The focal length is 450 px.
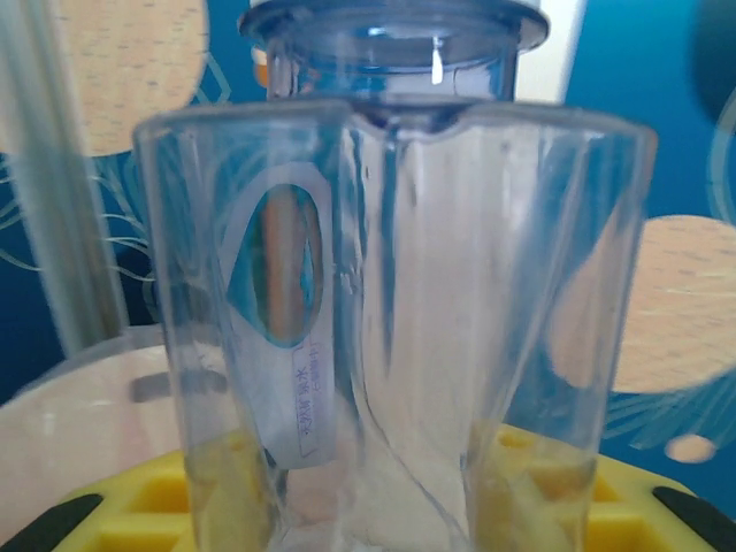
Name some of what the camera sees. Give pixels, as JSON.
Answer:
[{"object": "clear bottle", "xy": [391, 289]}]

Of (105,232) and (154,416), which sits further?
(105,232)

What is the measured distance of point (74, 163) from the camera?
1.231 ft

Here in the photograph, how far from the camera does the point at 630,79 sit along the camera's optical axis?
30.1 cm

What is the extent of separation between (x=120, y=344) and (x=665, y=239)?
1.445ft

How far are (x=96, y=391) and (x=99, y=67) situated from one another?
252mm

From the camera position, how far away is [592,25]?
29.1cm

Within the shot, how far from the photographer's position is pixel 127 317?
45.5 cm

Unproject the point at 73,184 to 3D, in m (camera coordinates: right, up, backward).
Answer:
(-0.250, 0.077, -0.378)

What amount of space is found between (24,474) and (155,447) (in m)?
0.086

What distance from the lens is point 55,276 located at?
39.6cm

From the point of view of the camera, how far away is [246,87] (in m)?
0.341

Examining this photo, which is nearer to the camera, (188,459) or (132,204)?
(188,459)

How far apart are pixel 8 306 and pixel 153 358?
124 mm

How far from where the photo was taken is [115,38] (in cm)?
33.8

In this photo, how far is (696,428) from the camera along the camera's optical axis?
41.3 centimetres

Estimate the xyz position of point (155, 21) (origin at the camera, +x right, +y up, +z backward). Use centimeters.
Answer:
(-15.7, 18.7, -33.0)

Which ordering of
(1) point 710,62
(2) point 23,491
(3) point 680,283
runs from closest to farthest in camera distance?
(1) point 710,62, (2) point 23,491, (3) point 680,283
